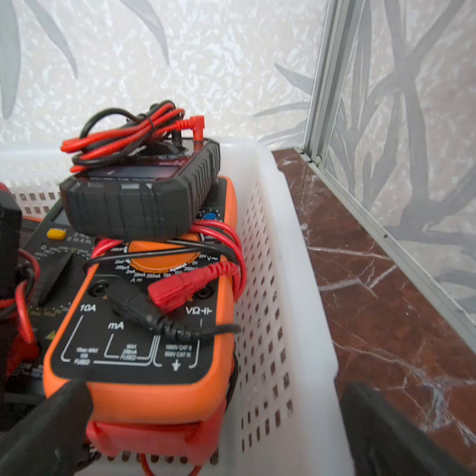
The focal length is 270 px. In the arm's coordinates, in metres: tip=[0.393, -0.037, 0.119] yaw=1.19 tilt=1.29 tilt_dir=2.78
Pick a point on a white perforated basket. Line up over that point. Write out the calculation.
White perforated basket: pixel (283, 435)
Where the gripper would land: (214, 391)
Offset right in the image ≈ 0.027 m
Offset up in the image ≈ -0.005 m
Image right, in the arm's axes = (cos(yaw), sin(yaw)) = (cos(1.19), sin(1.19)) = (0.372, 0.928)
Image up, in the arm's axes = (-sin(yaw), cos(yaw)) = (-0.928, 0.372)
Move = offset right × image right + offset up × image up = 0.027 × (0.372, 0.928) + (-0.005) × (-0.928, 0.372) = (0.015, 0.023) m
New position = tip + move = (0.393, -0.037) + (0.015, 0.023) = (0.408, -0.014) m
Length of the move = √(0.015² + 0.023²) = 0.027 m
Lined up before the move (within 0.02 m)? 0.027 ≥ 0.02, so no
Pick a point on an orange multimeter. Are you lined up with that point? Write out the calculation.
Orange multimeter: pixel (156, 380)
Where the gripper would land: (214, 391)
Offset right in the image ≈ -0.019 m
Offset up in the image ≈ 0.001 m
Image right, in the arm's axes = (cos(yaw), sin(yaw)) = (cos(1.19), sin(1.19)) = (0.372, 0.928)
Image up, in the arm's axes = (-sin(yaw), cos(yaw)) = (-0.928, 0.372)
Move = offset right × image right + offset up × image up = -0.019 × (0.372, 0.928) + 0.001 × (-0.928, 0.372) = (-0.008, -0.017) m
New position = tip + move = (0.393, -0.037) + (-0.008, -0.017) = (0.385, -0.054) m
Length of the move = √((-0.008)² + (-0.017)²) = 0.019 m
Lined up (within 0.02 m)? 0.019 < 0.02, so yes
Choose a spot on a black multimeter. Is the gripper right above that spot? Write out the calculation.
Black multimeter: pixel (135, 199)
Where the gripper would land: (214, 391)
Offset right in the image ≈ -0.032 m
Offset up in the image ≈ 0.061 m
Image right, in the arm's axes = (cos(yaw), sin(yaw)) = (cos(1.19), sin(1.19)) = (0.372, 0.928)
Image up, in the arm's axes = (-sin(yaw), cos(yaw)) = (-0.928, 0.372)
Move = offset right × image right + offset up × image up = -0.032 × (0.372, 0.928) + 0.061 × (-0.928, 0.372) = (-0.069, -0.007) m
New position = tip + move = (0.393, -0.037) + (-0.069, -0.007) = (0.324, -0.044) m
Length of the move = √((-0.069)² + (-0.007)²) = 0.069 m
Lined up (within 0.02 m)? 0.069 ≥ 0.02, so no
